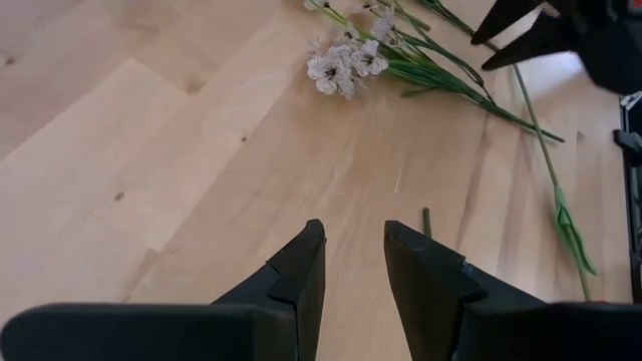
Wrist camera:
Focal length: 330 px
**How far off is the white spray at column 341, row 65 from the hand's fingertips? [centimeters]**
Looks like 17.2 cm.

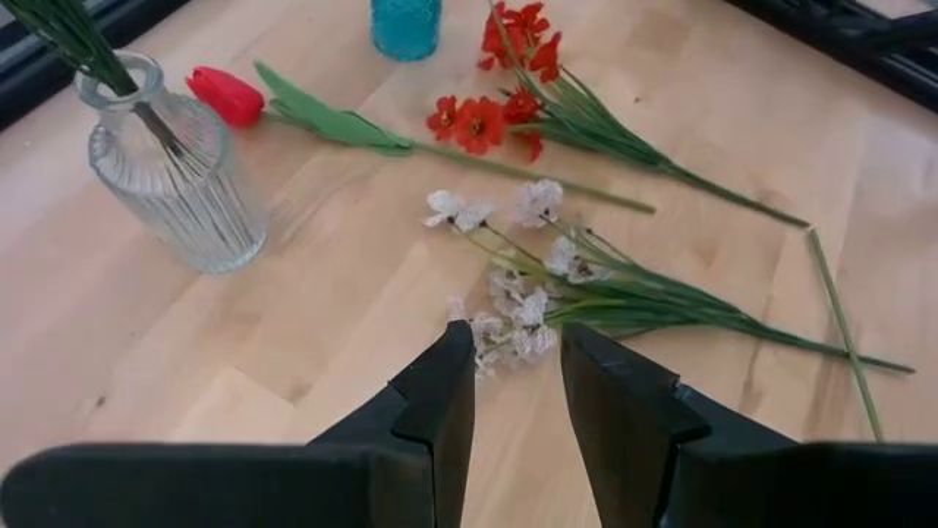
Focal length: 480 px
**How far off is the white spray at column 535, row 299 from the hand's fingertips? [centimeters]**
Looks like 16.7 cm.

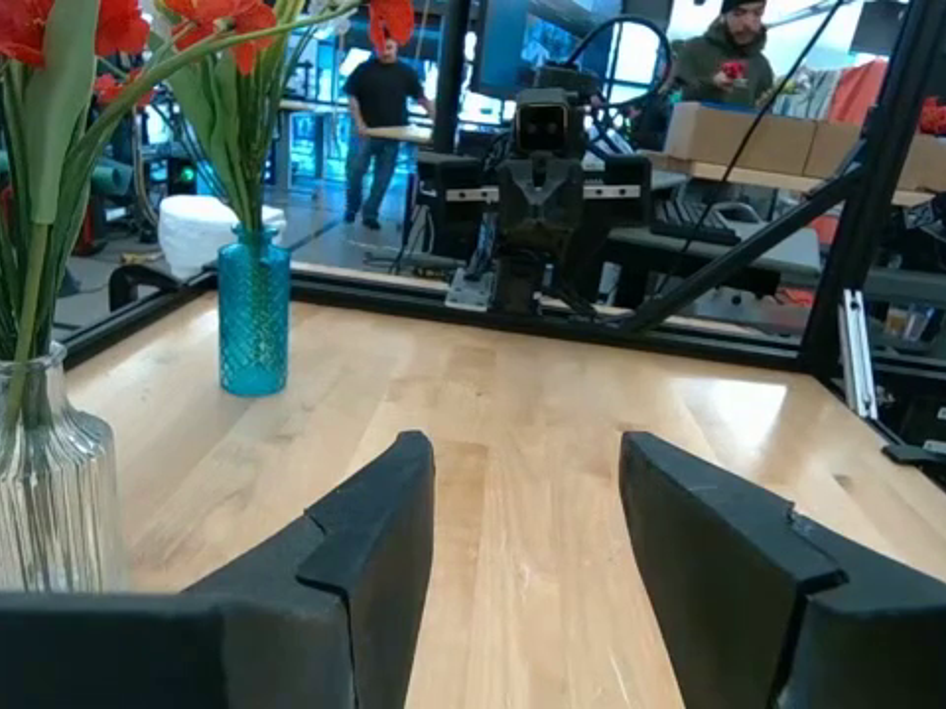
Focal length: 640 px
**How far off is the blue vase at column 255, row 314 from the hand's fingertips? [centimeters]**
Looks like 43.3 cm.

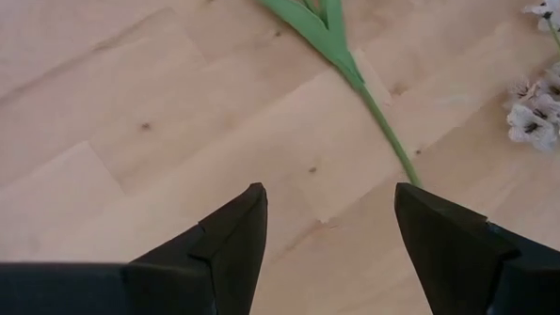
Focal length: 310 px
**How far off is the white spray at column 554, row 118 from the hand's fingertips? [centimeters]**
Looks like 21.7 cm.

